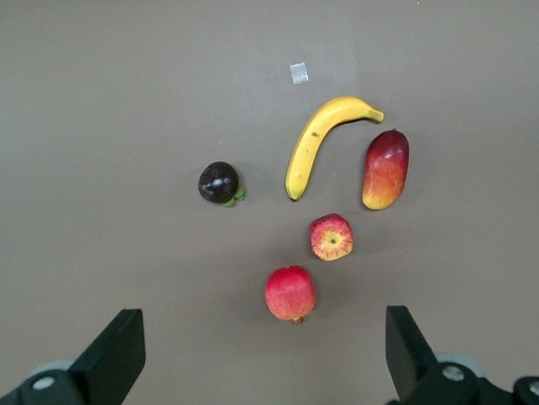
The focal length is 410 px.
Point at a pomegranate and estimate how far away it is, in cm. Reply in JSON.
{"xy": [288, 294], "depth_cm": 59.7}
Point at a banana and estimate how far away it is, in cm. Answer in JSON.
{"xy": [340, 109], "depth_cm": 61.4}
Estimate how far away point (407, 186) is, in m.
0.65
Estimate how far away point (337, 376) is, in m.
0.67
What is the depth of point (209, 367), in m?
0.67
